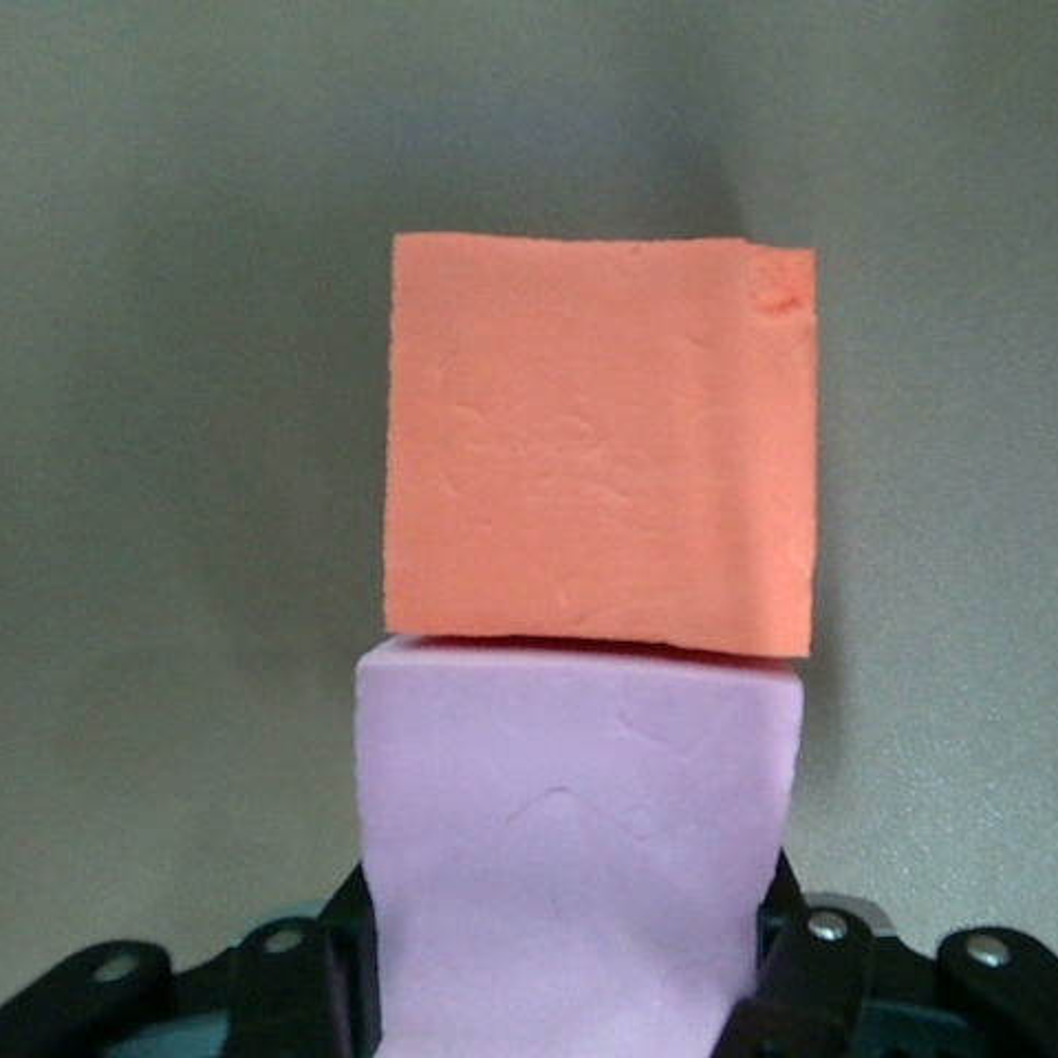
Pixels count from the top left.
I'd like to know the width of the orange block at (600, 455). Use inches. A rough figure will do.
Around 2 inches across.
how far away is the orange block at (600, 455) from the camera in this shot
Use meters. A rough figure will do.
0.12 meters.
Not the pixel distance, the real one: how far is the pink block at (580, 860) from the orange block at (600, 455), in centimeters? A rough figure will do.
Estimated: 5 centimeters.
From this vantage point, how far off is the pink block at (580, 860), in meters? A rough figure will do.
Roughly 0.11 meters.
